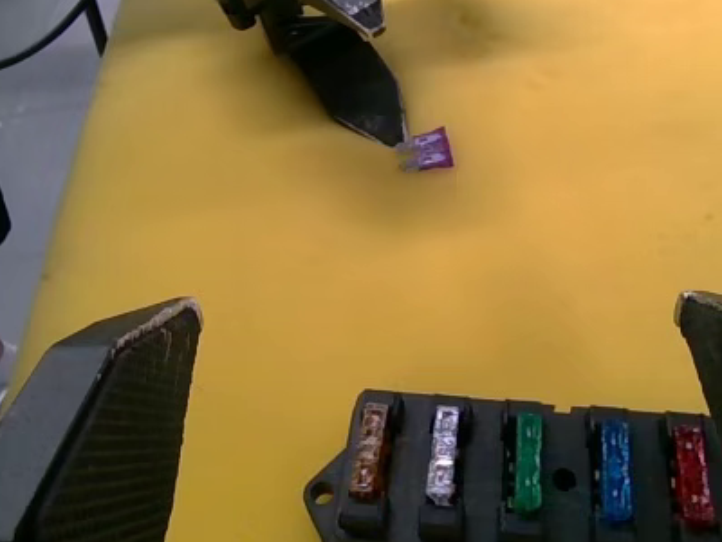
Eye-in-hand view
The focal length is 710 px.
Let me know the depth of the spot at pixel <302, 33>. In inches, please. Round it. Say it as you would aloud.
Twelve inches.
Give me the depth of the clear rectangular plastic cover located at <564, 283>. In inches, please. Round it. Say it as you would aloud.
No clear rectangular plastic cover visible.
